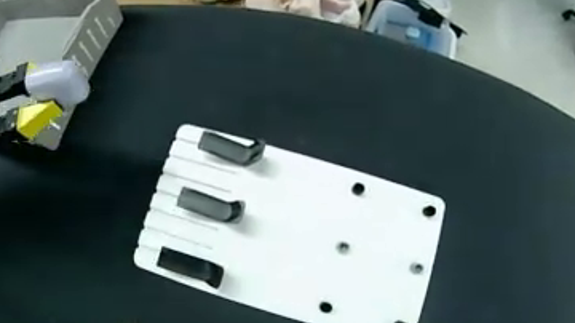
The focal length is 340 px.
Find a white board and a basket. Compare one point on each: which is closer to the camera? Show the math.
White board: at (315, 245), depth ≈ 32.7 cm
Basket: at (59, 18), depth ≈ 40.9 cm
Comparison: 32.7 < 40.9
Closer: white board
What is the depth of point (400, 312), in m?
0.31
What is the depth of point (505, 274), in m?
0.32
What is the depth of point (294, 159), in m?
0.34
